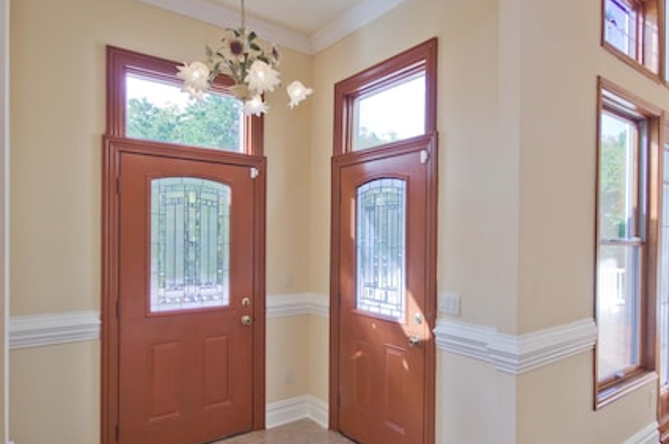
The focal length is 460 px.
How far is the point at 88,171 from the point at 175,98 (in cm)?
79

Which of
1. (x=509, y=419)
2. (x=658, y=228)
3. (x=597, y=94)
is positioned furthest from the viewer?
(x=658, y=228)

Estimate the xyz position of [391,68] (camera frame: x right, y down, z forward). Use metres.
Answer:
(0.40, -1.05, 3.16)

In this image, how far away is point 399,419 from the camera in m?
2.96

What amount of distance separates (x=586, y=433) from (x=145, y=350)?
282 centimetres

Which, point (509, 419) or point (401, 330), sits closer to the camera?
point (509, 419)

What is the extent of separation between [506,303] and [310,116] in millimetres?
2405

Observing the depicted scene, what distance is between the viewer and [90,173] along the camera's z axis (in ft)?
9.78

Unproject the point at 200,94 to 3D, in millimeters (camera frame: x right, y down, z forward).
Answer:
(-675, -644, 2415)

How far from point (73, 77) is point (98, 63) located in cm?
18

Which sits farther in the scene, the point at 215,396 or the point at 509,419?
the point at 215,396

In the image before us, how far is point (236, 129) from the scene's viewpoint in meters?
3.59

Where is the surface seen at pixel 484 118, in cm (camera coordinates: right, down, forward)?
(83, -57, 247)

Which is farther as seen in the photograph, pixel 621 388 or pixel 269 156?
pixel 269 156

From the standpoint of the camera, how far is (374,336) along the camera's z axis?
3202mm

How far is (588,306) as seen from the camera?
256cm

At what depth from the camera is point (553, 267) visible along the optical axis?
2.33 meters

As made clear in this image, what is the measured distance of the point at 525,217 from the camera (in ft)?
7.16

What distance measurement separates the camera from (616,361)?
296cm

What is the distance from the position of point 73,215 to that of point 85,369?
0.96 m

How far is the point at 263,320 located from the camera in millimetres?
3624

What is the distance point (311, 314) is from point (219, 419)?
1.05 meters

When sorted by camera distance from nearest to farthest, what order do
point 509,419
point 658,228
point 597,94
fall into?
point 509,419
point 597,94
point 658,228
